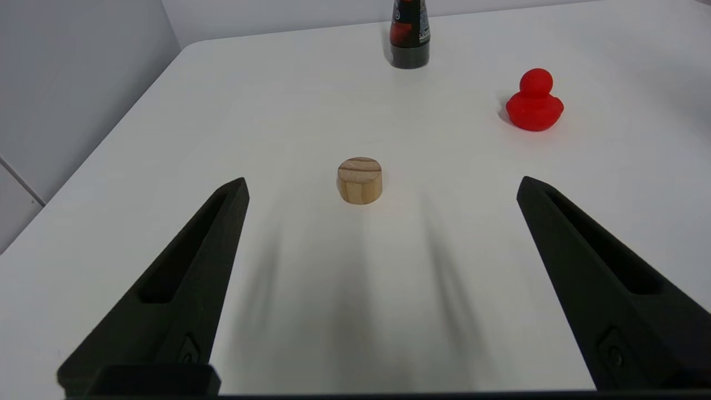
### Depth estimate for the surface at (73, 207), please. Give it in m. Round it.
Roughly 0.29m

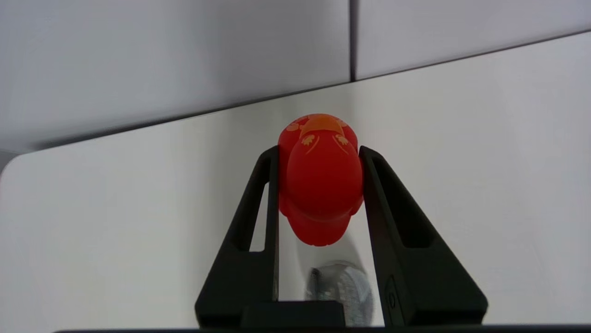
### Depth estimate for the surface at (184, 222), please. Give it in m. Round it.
Roughly 0.27m

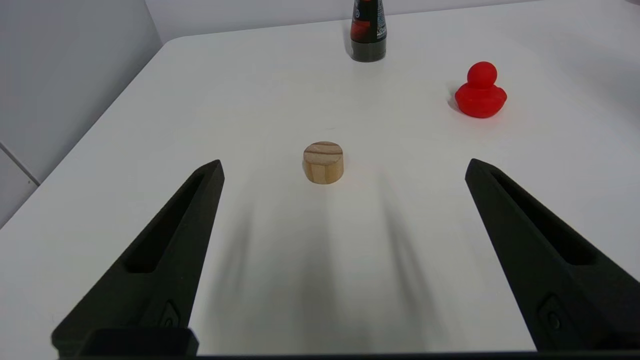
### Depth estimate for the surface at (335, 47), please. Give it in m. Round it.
Roughly 0.48m

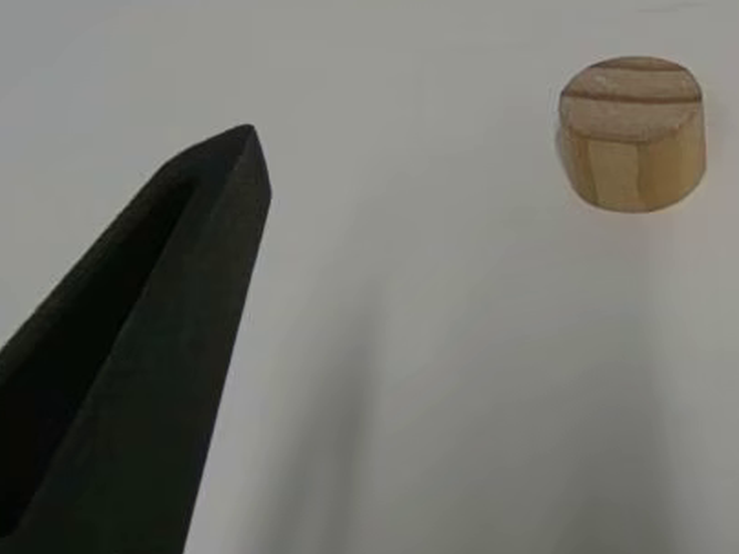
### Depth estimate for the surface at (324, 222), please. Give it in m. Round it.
Roughly 0.28m

